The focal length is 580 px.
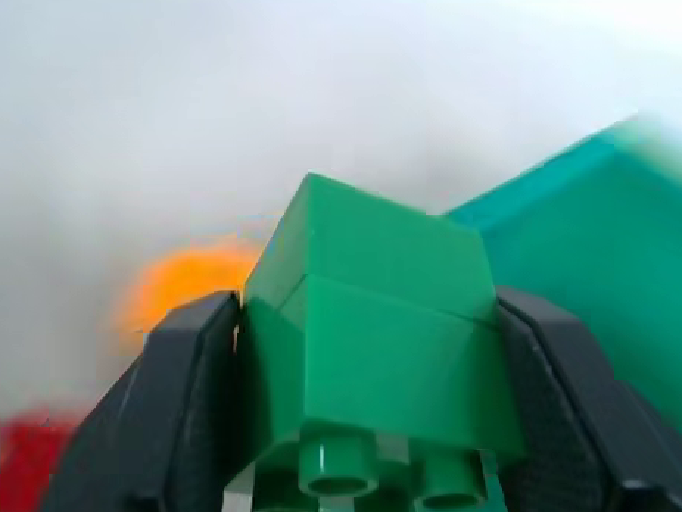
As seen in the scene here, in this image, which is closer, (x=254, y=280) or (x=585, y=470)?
(x=585, y=470)

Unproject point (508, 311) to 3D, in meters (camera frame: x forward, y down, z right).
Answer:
(0.084, 0.008, 0.024)

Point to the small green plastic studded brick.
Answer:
[371,350]

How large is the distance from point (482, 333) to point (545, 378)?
0.015 m

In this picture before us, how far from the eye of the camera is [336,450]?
6.7cm

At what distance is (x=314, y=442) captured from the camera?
0.222ft

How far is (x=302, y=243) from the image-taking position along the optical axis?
0.082 meters

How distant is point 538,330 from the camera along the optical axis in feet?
0.249

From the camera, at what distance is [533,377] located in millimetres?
72

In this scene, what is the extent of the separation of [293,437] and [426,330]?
2.3 centimetres

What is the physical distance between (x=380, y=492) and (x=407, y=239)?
3.7 cm

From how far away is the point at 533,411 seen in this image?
0.072m

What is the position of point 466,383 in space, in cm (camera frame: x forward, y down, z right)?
(7.7, 1.7, 1.6)

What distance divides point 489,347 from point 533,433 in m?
0.014

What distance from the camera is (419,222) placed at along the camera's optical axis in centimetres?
9.5

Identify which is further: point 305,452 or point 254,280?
point 254,280

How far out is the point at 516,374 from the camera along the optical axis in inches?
3.06

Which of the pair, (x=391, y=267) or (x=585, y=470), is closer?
(x=585, y=470)
